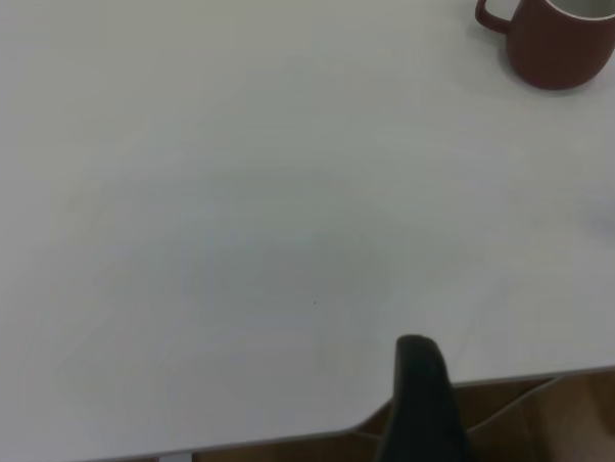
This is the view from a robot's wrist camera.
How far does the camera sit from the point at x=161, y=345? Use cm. Maybe 47.8 centimetres.
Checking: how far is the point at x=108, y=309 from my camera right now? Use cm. 49.1 centimetres, roughly.
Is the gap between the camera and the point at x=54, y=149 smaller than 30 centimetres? no
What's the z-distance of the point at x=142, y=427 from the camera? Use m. 0.451 metres or so.
